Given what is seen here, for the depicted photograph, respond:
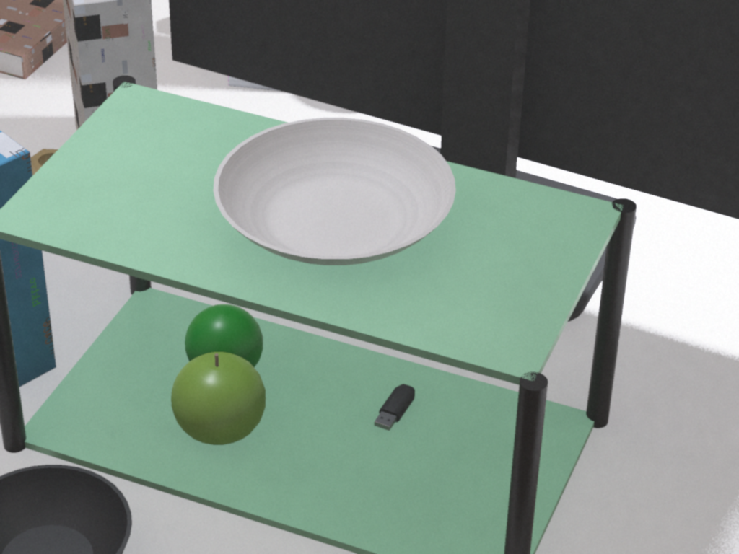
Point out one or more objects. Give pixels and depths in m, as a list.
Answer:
- USB stick (395, 406): 1.299 m
- monitor (509, 81): 1.351 m

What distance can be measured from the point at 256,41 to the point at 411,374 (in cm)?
31.7

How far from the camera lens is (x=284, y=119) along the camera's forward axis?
5.289 feet

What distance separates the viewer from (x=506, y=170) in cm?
140.1

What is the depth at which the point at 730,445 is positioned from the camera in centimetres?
129.7

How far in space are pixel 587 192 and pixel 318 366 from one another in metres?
0.31

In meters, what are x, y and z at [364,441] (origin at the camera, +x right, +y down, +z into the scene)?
(-0.003, 0.116, 1.285)

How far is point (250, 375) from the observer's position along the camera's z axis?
4.125 ft

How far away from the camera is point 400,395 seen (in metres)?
1.31

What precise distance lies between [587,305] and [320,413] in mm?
244

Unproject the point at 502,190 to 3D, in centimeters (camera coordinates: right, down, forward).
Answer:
(8.8, -5.8, 120.5)

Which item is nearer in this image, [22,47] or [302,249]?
[302,249]

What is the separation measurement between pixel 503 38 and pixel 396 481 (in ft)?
1.09

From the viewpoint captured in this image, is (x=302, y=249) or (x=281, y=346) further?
(x=281, y=346)

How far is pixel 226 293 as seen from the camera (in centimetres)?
111.6

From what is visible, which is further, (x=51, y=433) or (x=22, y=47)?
(x=22, y=47)

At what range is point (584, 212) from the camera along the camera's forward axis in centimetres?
118.7

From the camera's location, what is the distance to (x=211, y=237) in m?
1.16
